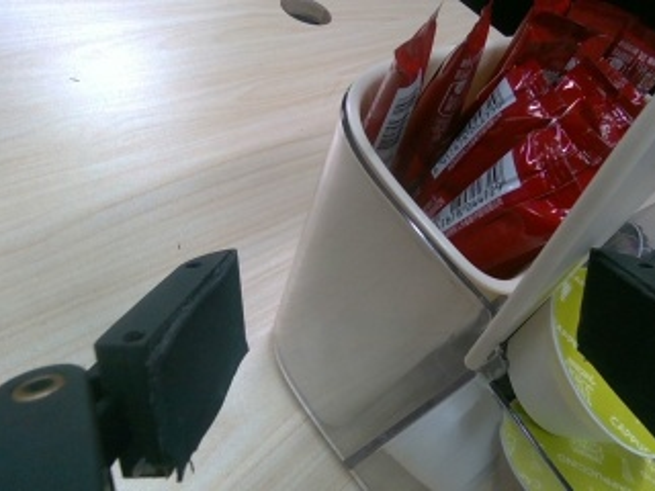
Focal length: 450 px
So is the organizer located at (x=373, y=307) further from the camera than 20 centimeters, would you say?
Nope.
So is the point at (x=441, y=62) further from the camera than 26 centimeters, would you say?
Nope.
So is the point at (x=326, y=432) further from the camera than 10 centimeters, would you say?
Yep.
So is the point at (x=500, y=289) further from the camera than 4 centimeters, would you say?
Yep.
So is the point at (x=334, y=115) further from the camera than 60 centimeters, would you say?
Nope.
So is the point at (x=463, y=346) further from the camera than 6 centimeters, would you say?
Yep.
